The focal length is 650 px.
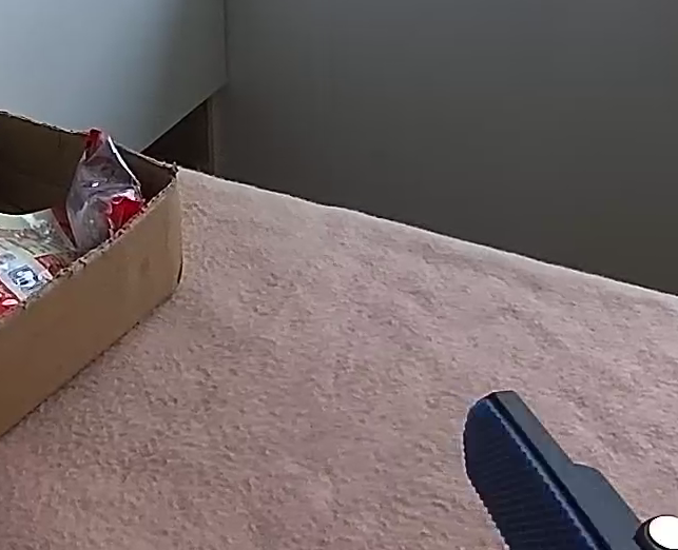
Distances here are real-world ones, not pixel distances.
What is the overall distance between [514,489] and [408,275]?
25.1 cm

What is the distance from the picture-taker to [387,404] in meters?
0.275

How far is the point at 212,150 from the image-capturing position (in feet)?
2.969

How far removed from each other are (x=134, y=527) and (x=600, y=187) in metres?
0.703

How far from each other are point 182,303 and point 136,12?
423 millimetres

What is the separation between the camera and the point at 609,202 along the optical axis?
767 millimetres

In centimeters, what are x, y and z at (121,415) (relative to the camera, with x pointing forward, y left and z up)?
(25.4, 8.7, -6.0)

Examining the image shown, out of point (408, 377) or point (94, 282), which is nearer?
point (94, 282)

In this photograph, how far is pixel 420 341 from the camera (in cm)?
30.7

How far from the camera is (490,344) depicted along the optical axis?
0.309 m

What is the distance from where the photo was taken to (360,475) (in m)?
0.246

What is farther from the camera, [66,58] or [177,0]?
[177,0]

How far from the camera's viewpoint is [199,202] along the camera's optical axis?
1.238 feet

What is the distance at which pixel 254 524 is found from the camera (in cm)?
22.5

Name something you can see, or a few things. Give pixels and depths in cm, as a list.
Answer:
- cardboard box (84, 309): 24.8 cm
- pink towel (345, 488): 24.1 cm

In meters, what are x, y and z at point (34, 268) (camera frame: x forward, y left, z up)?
(0.249, 0.126, 0.001)

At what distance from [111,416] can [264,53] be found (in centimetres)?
64.3
